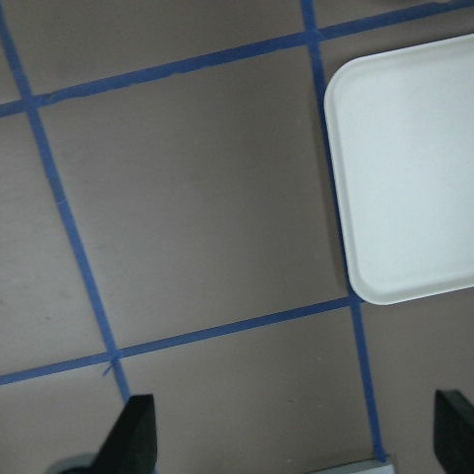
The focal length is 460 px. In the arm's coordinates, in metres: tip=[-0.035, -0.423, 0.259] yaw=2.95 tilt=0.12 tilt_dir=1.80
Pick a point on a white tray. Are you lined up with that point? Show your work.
White tray: pixel (449, 132)
Spot straight below the gripper: (256, 236)
Error right in the image ≈ 0.172 m
Error up in the image ≈ 0.089 m
Image right, in the arm's axes = (cos(yaw), sin(yaw)) = (cos(2.95), sin(2.95)) = (-0.982, 0.190)
Image up, in the arm's axes = (-sin(yaw), cos(yaw)) = (-0.190, -0.982)
Move = error right * image right + error up * image up = 0.172 * (-0.982, 0.190) + 0.089 * (-0.190, -0.982) = (-0.186, -0.055) m
Goal = tip + move = (-0.035, -0.423) + (-0.186, -0.055) = (-0.221, -0.478) m
Distance to move = sqrt((-0.186)^2 + (-0.055)^2) = 0.194 m
Lined up (within 0.02 m)? 0.194 >= 0.02, so no
